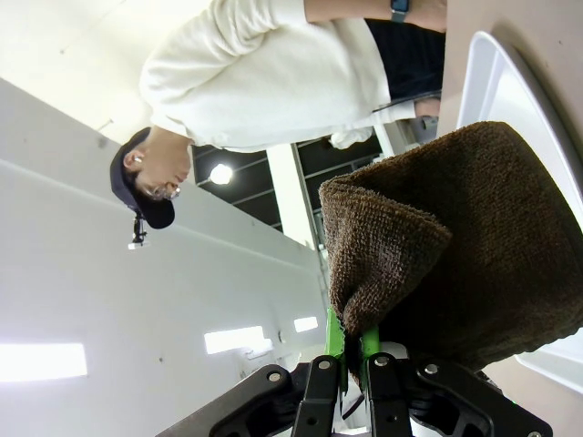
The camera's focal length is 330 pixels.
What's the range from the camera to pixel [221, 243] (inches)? 133.6 inches
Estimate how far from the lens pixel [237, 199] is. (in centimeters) 702.6 centimeters
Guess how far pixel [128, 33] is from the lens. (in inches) 97.5 inches
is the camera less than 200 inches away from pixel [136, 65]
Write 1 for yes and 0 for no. 1
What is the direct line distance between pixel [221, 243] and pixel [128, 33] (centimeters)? 231.8 centimeters
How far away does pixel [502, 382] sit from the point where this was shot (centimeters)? 54.7 centimeters
